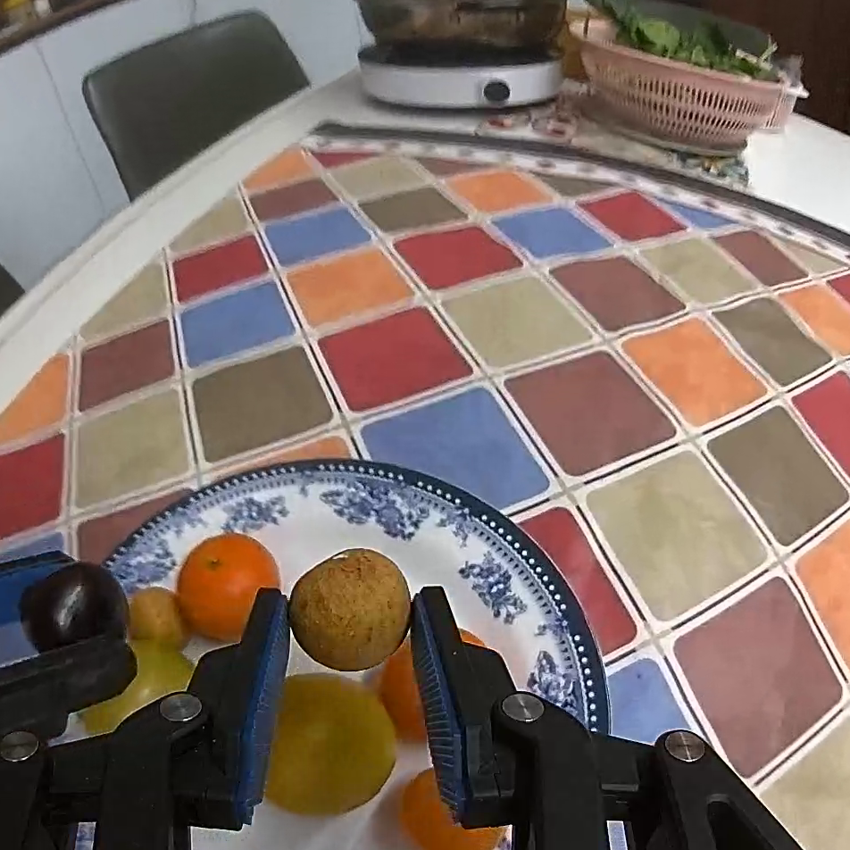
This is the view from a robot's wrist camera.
Suppose the orange at (x=224, y=572) and the brown fruit at (x=353, y=600) traded spots. Would the orange at (x=224, y=572) then be farther from the camera than the brown fruit at (x=353, y=600)? Format: JSON Answer: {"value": "no"}
If this image were projected onto a thin screen and watched from behind the screen, would the orange at (x=224, y=572) appear to the left or right of the brown fruit at (x=353, y=600)? Format: JSON Answer: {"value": "right"}
Moving the orange at (x=224, y=572) which way, right or left, would make it more off-centre in the picture? Format: JSON Answer: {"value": "left"}
